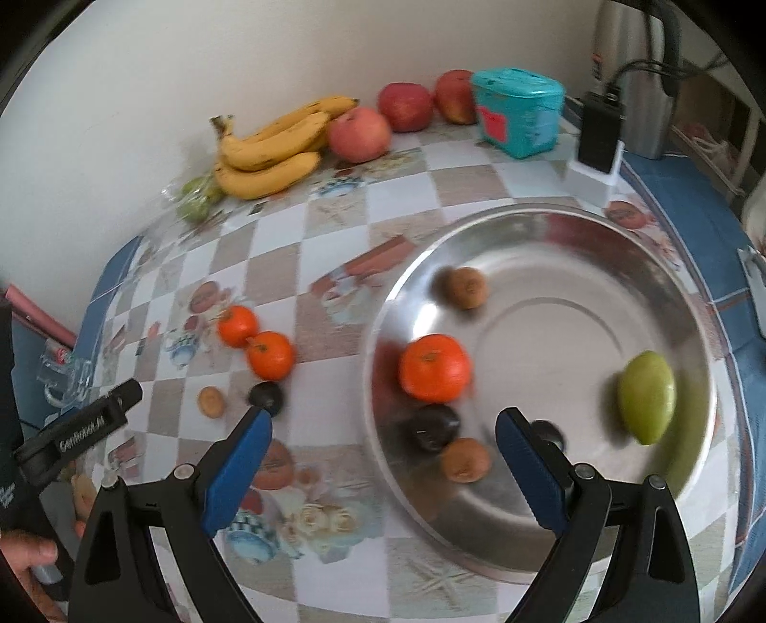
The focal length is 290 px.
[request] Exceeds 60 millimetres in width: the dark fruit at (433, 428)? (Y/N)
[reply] N
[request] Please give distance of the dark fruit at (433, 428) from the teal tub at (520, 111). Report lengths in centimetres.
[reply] 27.9 centimetres
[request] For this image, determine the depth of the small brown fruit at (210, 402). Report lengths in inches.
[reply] 7.8 inches
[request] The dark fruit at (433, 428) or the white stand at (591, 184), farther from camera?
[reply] The white stand
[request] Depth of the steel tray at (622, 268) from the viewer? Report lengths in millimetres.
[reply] 156 millimetres
